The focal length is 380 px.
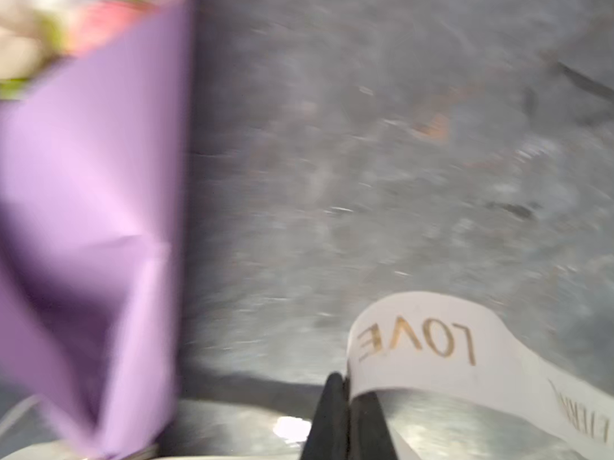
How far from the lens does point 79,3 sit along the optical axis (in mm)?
238

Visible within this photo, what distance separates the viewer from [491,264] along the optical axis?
0.211 meters

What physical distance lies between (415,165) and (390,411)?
13.9 cm

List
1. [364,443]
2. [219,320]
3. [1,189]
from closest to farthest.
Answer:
[364,443] < [1,189] < [219,320]

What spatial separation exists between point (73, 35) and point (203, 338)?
20.6 cm

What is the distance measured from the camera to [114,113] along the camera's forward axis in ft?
0.607

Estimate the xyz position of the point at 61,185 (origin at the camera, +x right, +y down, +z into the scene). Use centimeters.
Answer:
(-12.0, -2.2, 20.0)

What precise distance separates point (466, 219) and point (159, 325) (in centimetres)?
17.9

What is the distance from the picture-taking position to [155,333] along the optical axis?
0.729 feet

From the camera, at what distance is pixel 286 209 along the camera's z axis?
0.840 ft

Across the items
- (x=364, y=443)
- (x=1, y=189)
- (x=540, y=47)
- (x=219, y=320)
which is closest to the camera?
(x=364, y=443)

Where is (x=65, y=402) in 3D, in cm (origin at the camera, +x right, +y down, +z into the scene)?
(-14.4, 9.5, 26.3)

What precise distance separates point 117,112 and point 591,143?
0.242 m

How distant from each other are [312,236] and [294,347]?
0.068 m

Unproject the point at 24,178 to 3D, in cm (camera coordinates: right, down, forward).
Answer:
(-14.2, -2.6, 20.8)

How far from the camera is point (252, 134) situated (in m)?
0.262

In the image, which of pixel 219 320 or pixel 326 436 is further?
pixel 219 320

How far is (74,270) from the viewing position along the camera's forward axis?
24.6 centimetres

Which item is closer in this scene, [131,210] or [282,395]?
[131,210]

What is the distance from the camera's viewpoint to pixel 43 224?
226 mm

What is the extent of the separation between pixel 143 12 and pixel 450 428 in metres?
0.293

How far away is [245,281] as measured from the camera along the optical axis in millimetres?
270

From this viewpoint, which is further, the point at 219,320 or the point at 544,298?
the point at 219,320
